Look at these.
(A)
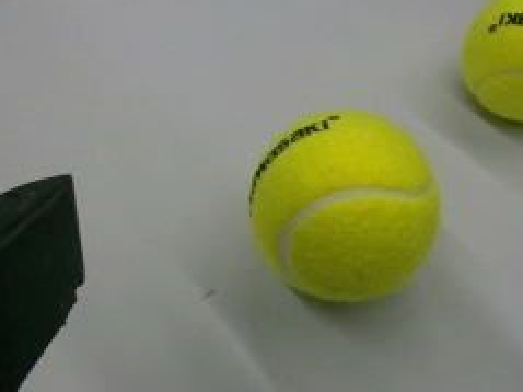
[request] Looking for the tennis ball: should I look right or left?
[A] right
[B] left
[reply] A
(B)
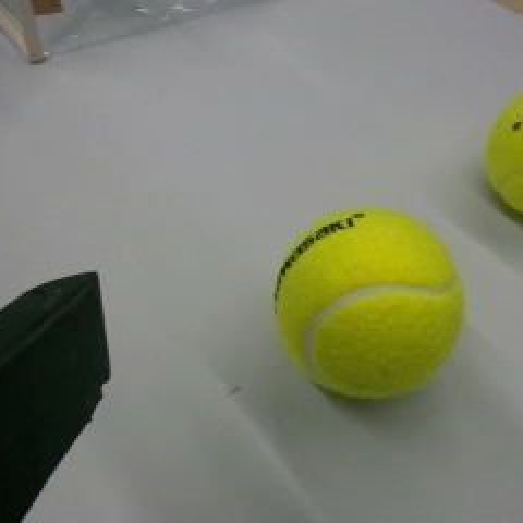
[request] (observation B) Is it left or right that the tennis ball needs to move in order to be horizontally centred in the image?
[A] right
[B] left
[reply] B
